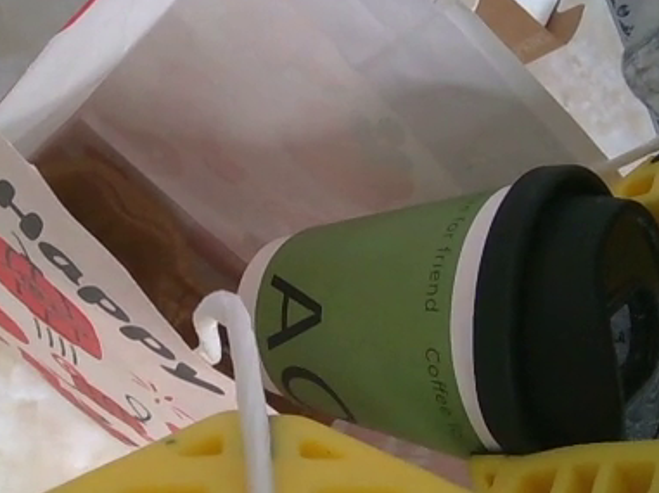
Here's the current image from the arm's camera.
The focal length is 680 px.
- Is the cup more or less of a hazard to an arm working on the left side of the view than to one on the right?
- Less.
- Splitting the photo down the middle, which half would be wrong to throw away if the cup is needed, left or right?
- Right.
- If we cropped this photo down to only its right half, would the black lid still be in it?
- Yes.
